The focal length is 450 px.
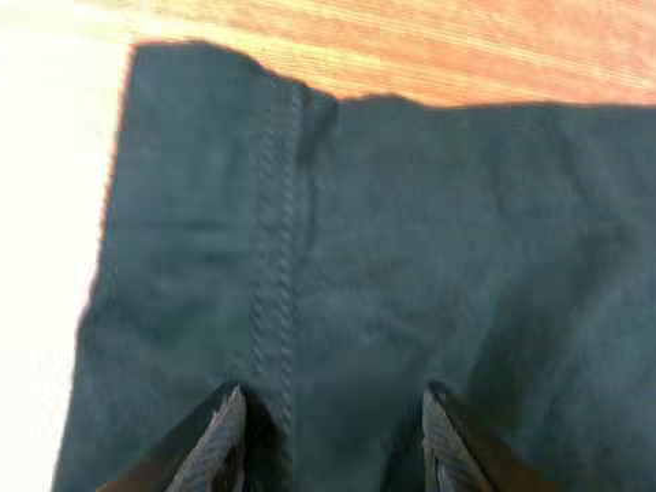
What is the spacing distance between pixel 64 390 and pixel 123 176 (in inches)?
2.16

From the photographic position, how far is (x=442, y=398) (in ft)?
0.269

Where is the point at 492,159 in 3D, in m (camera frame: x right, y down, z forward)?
(0.056, -0.029, 0.148)

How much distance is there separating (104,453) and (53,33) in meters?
0.121

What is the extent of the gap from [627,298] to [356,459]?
0.338ft

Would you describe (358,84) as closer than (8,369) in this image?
No

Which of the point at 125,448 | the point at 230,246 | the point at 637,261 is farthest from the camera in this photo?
the point at 637,261

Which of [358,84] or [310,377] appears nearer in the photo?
[310,377]

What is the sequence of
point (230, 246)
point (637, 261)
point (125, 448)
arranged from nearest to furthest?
point (125, 448)
point (230, 246)
point (637, 261)

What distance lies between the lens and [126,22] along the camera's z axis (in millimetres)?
142

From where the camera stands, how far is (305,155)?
0.432ft

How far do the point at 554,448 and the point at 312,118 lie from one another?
117mm

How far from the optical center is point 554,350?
0.422 ft

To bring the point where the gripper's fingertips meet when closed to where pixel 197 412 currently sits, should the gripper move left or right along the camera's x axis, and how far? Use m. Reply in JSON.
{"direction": "left", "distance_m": 0.024}

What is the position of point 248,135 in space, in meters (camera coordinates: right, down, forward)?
(-0.023, -0.032, 0.130)

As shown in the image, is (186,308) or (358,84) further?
(358,84)

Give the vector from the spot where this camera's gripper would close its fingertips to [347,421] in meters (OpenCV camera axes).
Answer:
(0.004, 0.009, 0.014)

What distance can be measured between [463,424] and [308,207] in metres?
0.073

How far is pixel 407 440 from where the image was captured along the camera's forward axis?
0.111 meters

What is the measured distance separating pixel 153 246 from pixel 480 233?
95mm

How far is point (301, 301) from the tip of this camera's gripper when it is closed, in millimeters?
30

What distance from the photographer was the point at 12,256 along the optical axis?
0.358 ft

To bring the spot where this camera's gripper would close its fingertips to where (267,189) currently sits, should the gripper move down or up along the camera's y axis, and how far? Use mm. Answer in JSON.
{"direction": "up", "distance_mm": 50}

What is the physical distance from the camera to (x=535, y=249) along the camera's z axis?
140 mm

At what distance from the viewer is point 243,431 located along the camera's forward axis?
0.095 metres

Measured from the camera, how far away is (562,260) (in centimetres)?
14.1

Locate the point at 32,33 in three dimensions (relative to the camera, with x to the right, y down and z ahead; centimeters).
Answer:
(-8.9, -6.4, 13.4)
